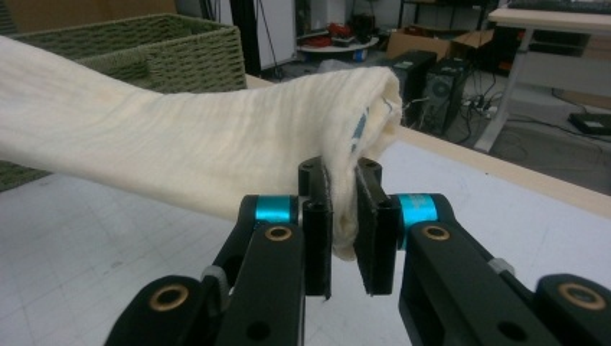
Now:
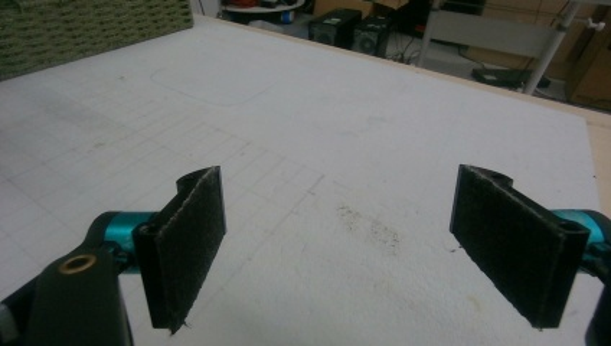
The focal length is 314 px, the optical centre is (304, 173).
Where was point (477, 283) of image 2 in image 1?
out of view
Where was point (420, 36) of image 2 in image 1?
[504, 75]
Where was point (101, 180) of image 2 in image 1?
[106, 319]
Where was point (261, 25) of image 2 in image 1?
[332, 65]
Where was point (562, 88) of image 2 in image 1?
out of view
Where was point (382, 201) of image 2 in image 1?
out of view
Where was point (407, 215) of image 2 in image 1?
out of view
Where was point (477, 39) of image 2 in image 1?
[577, 84]
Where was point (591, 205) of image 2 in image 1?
out of view
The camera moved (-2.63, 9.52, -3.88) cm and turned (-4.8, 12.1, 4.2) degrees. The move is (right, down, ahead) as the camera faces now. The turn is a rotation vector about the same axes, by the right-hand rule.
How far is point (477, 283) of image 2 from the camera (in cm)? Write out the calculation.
Match in image 1: out of view, so can't triangulate
Depth by eye ≈ 18.6 cm
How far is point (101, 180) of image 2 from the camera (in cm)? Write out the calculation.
Match in image 1: (106, 319)
Lens distortion: small
Corrected for the turn = (106, 319) rotated by (4.8, -12.1, -4.2) degrees = (22, 328)
Disparity in y = 328 − 180 = 148 px
Pixels from centre = 328 − 173 = 155 px
Depth = (focal length × move down − pixels from centre × move ahead) / disparity = (314 × 9.52 − 155 × (-3.88)) / 148 = (2989.28 − (-601.4)) / 148 = 3590.68 / 148 = 24.3 cm
